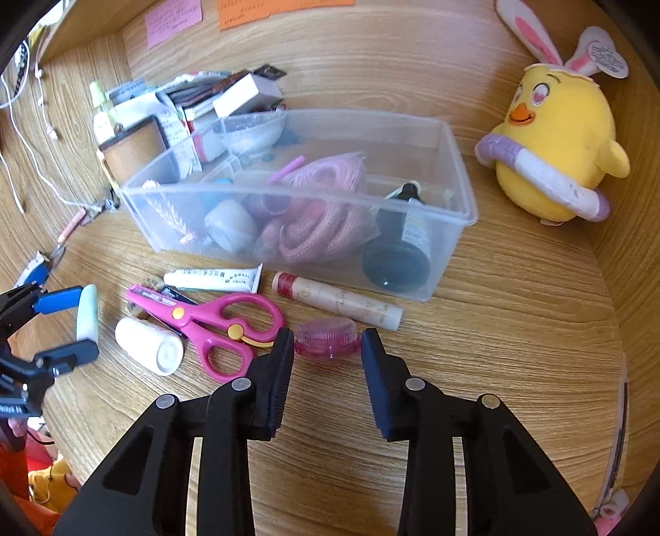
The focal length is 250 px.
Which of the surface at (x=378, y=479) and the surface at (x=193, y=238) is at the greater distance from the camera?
surface at (x=193, y=238)

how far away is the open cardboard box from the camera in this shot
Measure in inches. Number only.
not visible

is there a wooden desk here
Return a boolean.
true

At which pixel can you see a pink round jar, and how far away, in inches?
(x=326, y=338), 4.9in

